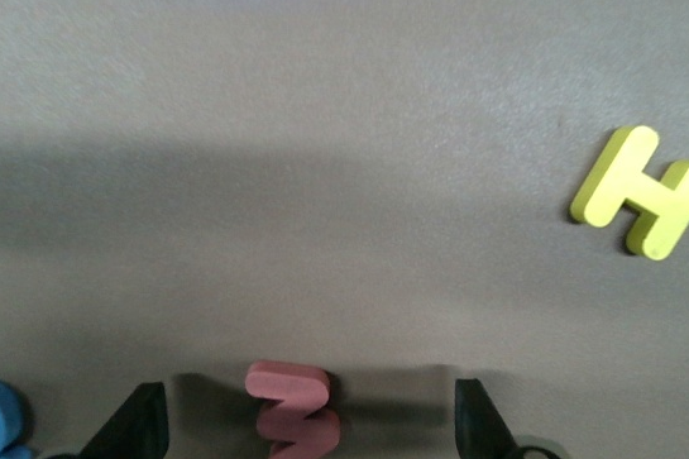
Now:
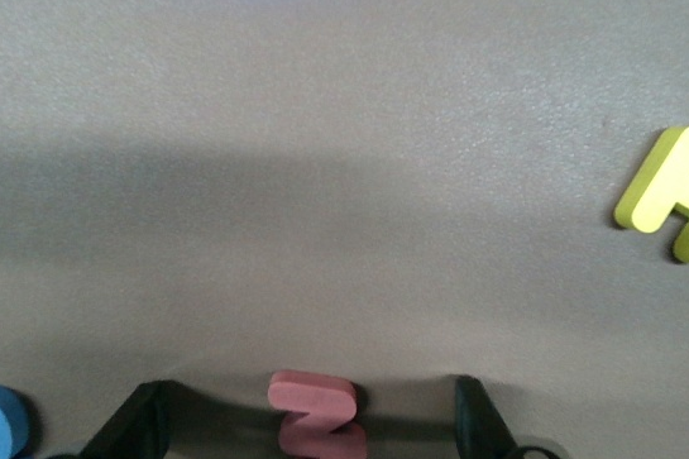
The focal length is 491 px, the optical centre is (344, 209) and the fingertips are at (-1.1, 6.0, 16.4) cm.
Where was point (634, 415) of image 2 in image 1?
[591, 398]
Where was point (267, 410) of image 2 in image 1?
[246, 397]
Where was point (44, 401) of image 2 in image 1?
[37, 392]
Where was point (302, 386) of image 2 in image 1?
[278, 375]
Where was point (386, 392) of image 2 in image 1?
[357, 380]
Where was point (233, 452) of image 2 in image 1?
[214, 435]
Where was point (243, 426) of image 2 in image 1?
[223, 413]
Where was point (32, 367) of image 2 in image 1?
[24, 360]
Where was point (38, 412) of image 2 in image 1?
[30, 403]
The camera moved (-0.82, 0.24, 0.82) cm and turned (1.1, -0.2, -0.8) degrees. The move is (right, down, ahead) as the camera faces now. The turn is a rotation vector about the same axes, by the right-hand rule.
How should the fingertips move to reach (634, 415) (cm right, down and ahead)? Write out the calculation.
Same point in image 1: (591, 398)
Lens distortion: small
With the camera's turn undone = (591, 398) rotated by (-1.1, 0.2, 0.8) degrees = (592, 413)
Parallax in x = 592 − 634 = -42 px
Pixels from centre = 592 − 344 = 248 px
Depth = (focal length × move right − pixels from centre × move ahead) / parallax = (491 × (-0.82) − 248 × 0.82) / (-42) = (-402.62 − 203.36) / (-42) = -605.98 / (-42) = 14.4 cm
Right of the camera = (x − centre x) × depth / focal length = (634 − 344) × 14.4 / 491 = 8.5 cm
Down from the camera = (y − centre y) × depth / focal length = (415 − 209) × 14.4 / 491 = 6.0 cm
From the fingertips = (right, down, depth) − fingertips = (8.5, 6.0, 14.4) − (-1.1, 6.0, 16.4) = (9.6, 0.0, -2.0) cm
If I closed now, would that point be between the fingertips? no
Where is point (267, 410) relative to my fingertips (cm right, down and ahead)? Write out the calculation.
Same point in image 1: (246, 397)
Lens distortion: small
With the camera's turn undone = (246, 397) rotated by (-1.1, 0.2, 0.8) degrees = (244, 406)
Parallax in x = 244 − 267 = -23 px
Pixels from centre = 244 − 344 = -100 px
Depth = (focal length × move right − pixels from centre × move ahead) / parallax = (491 × (-0.82) − (-100) × 0.82) / (-23) = (-402.62 − (-82)) / (-23) = -320.62 / (-23) = 13.9 cm
Right of the camera = (x − centre x) × depth / focal length = (267 − 344) × 13.9 / 491 = -2.2 cm
Down from the camera = (y − centre y) × depth / focal length = (410 − 209) × 13.9 / 491 = 5.7 cm
From the fingertips = (right, down, depth) − fingertips = (-2.2, 5.7, 13.9) − (-1.1, 6.0, 16.4) = (-1.1, -0.3, -2.5) cm
If I closed now, would that point be between the fingertips? yes
